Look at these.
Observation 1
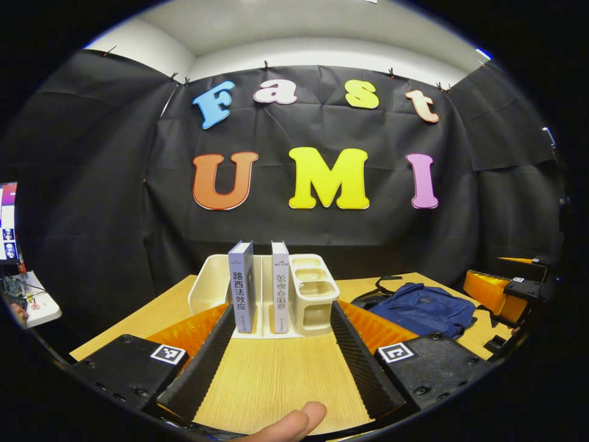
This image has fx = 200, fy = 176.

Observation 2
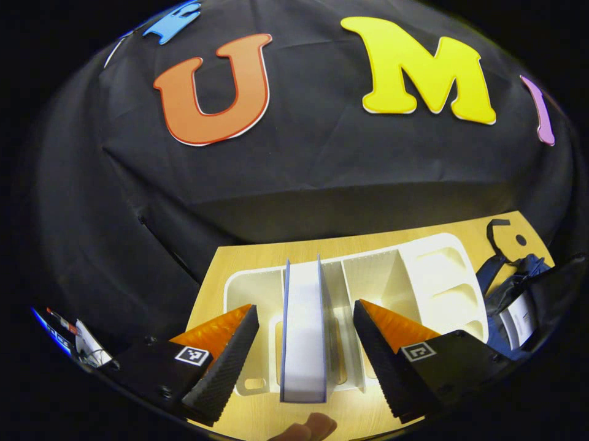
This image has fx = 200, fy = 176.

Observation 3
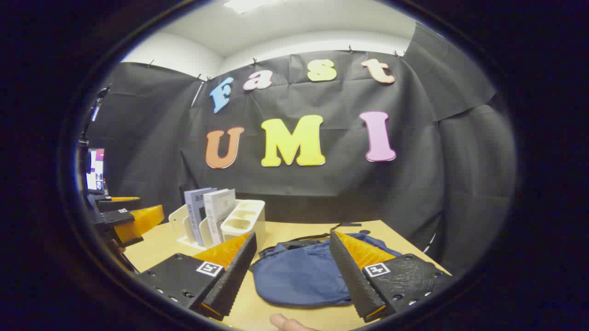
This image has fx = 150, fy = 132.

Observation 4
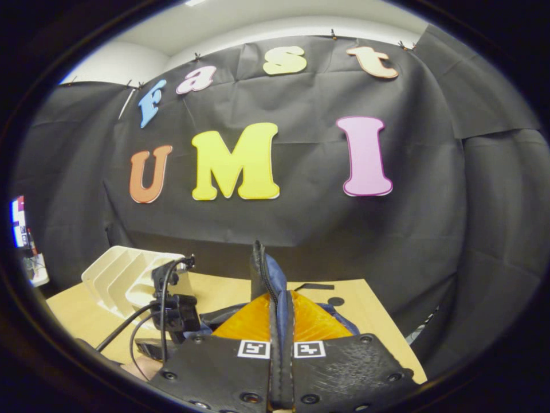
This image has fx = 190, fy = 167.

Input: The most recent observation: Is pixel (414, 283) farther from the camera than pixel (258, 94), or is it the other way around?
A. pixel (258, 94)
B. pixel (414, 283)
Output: A. pixel (258, 94)
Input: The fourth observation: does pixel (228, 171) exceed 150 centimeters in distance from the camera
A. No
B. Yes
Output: A. No
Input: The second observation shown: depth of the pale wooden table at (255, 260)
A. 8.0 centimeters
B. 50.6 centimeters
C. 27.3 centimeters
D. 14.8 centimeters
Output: B. 50.6 centimeters
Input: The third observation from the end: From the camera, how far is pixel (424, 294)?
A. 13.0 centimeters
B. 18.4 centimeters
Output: B. 18.4 centimeters
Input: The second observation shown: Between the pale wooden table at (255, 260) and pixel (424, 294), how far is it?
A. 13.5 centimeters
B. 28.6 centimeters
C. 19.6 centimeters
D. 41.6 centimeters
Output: D. 41.6 centimeters
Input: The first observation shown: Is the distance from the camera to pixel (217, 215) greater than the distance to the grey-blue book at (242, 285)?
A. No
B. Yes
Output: B. Yes
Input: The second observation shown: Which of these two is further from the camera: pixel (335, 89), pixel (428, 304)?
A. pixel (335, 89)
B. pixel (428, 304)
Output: A. pixel (335, 89)
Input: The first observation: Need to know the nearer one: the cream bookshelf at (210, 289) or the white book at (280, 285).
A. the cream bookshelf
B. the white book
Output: B. the white book
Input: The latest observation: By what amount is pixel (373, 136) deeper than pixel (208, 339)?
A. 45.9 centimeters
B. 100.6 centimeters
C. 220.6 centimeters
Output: A. 45.9 centimeters
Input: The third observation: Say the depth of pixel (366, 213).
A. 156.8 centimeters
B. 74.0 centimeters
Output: B. 74.0 centimeters
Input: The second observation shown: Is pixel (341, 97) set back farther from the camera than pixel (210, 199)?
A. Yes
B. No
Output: B. No
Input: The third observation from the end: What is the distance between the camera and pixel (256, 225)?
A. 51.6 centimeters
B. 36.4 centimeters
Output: A. 51.6 centimeters
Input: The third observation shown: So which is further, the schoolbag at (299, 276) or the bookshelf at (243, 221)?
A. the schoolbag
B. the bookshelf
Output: B. the bookshelf
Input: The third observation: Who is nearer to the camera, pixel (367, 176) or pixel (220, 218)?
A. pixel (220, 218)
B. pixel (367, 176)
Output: A. pixel (220, 218)
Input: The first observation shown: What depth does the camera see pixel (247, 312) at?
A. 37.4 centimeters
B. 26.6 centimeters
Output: A. 37.4 centimeters
